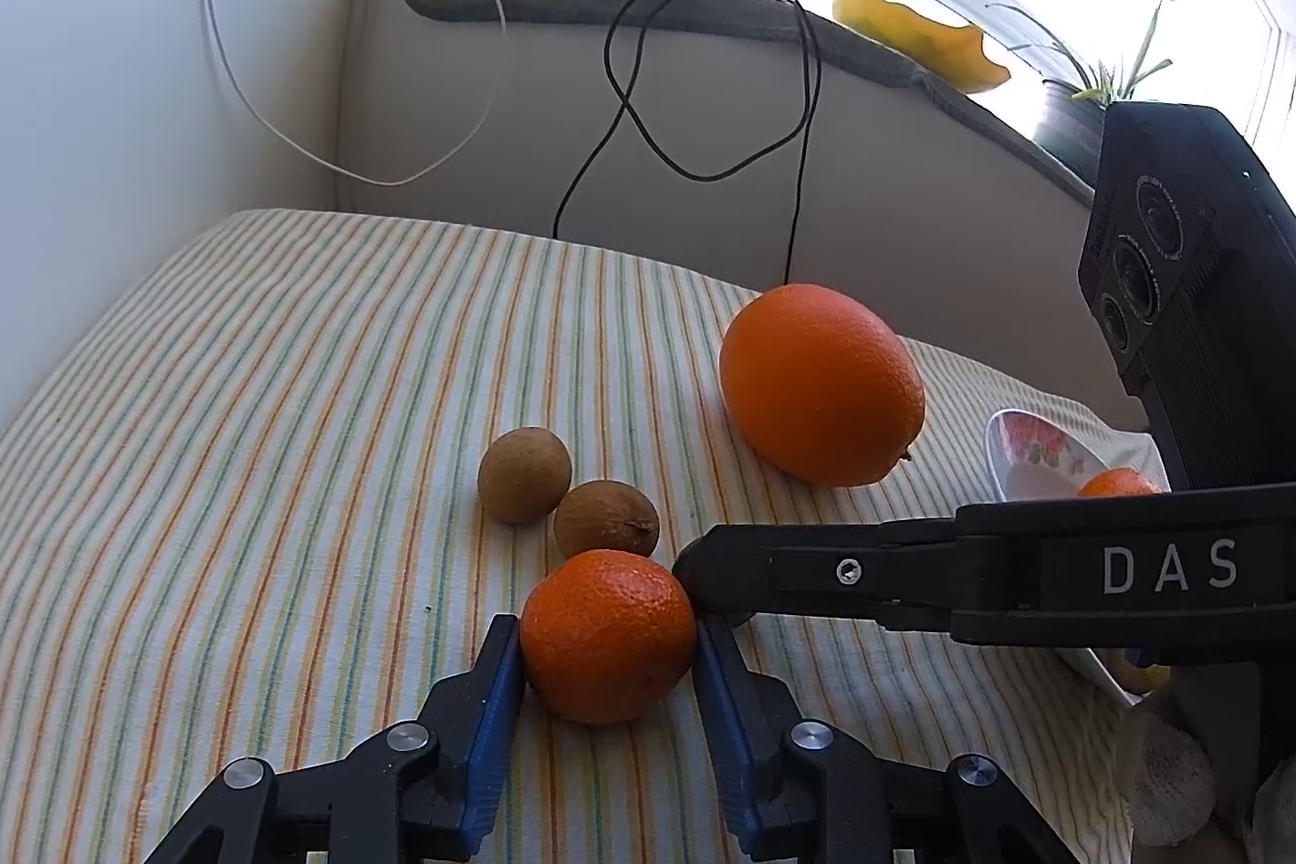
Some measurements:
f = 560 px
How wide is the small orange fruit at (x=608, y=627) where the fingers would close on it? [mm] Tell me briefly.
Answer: The width of the small orange fruit at (x=608, y=627) is 37 mm.
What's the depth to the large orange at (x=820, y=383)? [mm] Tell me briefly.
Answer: The camera is separated from the large orange at (x=820, y=383) by 156 mm.
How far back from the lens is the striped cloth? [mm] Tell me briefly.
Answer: The distance from the camera to the striped cloth is 122 mm.
